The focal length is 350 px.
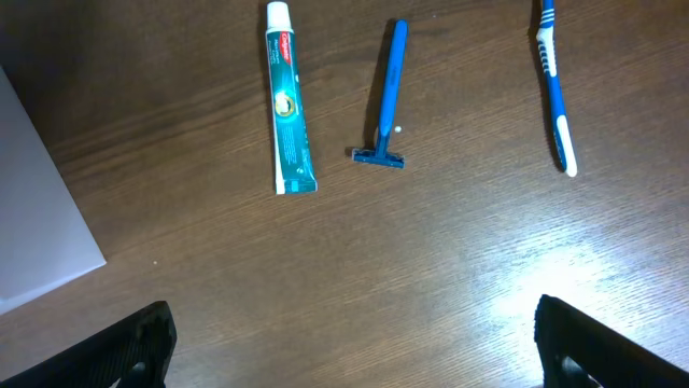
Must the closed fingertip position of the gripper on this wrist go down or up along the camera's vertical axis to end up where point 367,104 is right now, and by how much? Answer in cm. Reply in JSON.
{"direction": "up", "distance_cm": 10.8}

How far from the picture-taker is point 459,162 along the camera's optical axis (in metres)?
0.29

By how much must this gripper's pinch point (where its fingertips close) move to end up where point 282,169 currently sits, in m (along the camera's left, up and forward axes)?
(0.047, 0.054, 0.188)

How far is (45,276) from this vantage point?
0.25 metres

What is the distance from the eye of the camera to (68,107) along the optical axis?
0.966 ft

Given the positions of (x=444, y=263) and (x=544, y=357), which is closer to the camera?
(x=544, y=357)

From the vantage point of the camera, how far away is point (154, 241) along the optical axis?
300 mm

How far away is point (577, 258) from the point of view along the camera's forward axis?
289 mm

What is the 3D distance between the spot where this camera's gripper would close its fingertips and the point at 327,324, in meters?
0.22

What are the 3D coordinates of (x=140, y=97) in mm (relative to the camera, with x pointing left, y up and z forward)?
(169, 80, 292)

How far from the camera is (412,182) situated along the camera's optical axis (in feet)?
0.95

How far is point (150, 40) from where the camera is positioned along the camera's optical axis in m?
0.29

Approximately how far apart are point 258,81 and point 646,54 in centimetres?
31.3

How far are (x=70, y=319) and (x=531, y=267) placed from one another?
403mm

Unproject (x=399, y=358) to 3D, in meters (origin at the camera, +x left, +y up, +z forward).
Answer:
(-0.050, -0.142, 0.300)

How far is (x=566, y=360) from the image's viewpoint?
0.08 metres

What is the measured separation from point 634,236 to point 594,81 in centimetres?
13.2

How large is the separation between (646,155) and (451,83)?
0.17m

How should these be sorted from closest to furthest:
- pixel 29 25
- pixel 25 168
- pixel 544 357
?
pixel 544 357 < pixel 25 168 < pixel 29 25

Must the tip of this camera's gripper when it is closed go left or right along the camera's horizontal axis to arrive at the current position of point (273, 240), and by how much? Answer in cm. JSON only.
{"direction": "left", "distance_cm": 5.7}

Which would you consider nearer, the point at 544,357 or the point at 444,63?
the point at 544,357

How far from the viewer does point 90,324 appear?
307mm

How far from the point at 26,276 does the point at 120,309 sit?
0.287ft

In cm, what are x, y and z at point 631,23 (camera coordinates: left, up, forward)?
(-23.1, 13.5, 27.6)

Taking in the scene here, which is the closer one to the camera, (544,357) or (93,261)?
(544,357)

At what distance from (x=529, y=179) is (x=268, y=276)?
23.2 cm

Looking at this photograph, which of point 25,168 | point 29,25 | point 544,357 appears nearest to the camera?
point 544,357
